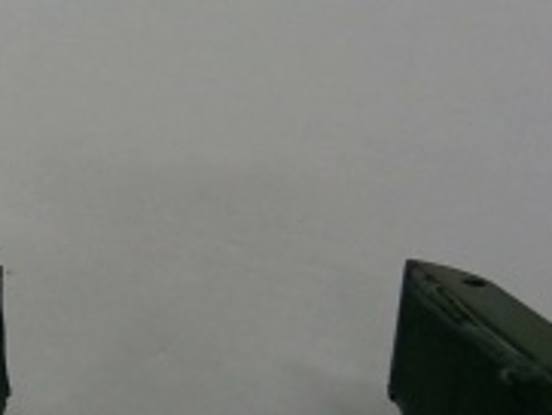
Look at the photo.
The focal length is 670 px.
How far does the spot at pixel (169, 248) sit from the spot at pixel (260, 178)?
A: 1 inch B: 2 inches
A
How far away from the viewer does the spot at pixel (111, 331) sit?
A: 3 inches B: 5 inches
B
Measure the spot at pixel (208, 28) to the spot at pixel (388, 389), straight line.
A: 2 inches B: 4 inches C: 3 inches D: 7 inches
B
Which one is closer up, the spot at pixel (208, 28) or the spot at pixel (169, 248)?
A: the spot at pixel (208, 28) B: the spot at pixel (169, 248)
B
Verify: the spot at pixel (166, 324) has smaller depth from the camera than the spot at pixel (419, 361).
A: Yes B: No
B
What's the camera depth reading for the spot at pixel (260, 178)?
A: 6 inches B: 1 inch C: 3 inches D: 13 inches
A
